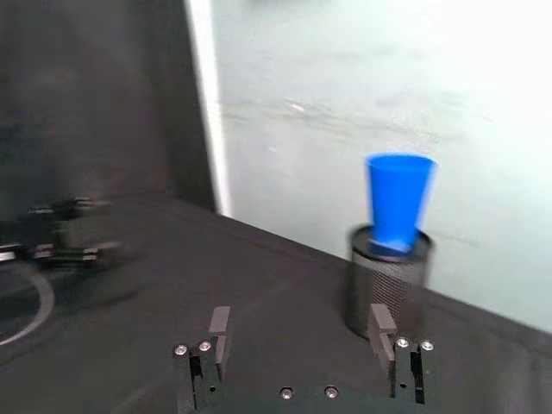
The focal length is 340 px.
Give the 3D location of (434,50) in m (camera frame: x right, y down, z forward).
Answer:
(0.270, -0.268, 0.573)

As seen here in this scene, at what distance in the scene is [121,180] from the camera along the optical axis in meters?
0.86

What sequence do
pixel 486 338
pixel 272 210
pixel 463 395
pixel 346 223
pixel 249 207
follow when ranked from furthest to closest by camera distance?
1. pixel 249 207
2. pixel 272 210
3. pixel 346 223
4. pixel 486 338
5. pixel 463 395

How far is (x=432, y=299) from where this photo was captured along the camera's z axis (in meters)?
0.40

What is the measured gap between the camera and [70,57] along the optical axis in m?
0.71

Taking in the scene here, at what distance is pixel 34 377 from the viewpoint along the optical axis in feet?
1.06

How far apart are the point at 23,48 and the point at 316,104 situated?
1.972ft

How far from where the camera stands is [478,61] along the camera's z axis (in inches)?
21.04

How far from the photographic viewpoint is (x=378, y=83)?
25.96 inches

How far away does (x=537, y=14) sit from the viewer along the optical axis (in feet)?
1.54

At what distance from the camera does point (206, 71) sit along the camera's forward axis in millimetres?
998

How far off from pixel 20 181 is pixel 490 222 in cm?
91.8

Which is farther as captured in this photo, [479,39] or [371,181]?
[479,39]

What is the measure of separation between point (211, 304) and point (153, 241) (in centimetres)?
22.0

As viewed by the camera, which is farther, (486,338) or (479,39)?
(479,39)

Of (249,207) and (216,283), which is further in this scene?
(249,207)

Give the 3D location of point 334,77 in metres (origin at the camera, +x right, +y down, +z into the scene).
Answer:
(0.126, -0.280, 0.725)

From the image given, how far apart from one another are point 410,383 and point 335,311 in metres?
0.28

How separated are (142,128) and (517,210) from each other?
82.4 cm

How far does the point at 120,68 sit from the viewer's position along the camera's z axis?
2.578 feet

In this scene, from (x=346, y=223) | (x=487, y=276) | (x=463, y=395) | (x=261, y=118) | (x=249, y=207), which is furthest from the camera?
(x=249, y=207)

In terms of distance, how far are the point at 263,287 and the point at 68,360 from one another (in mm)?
227

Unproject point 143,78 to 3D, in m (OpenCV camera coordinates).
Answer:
(-0.323, -0.318, 0.829)
